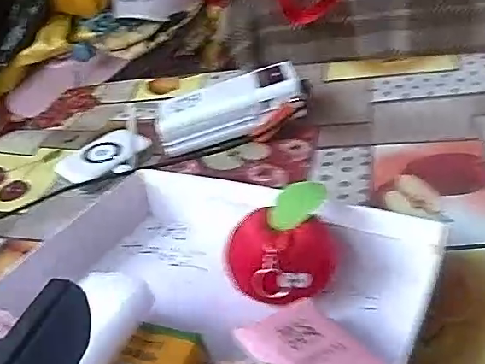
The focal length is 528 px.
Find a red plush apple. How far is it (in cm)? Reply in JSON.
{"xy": [280, 256], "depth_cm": 30.5}
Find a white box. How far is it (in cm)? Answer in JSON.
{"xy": [400, 296], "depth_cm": 32.0}
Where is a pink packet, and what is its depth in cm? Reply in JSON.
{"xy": [310, 351], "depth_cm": 24.8}
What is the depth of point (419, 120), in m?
0.542
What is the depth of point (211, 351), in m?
0.291
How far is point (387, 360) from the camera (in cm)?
27.1
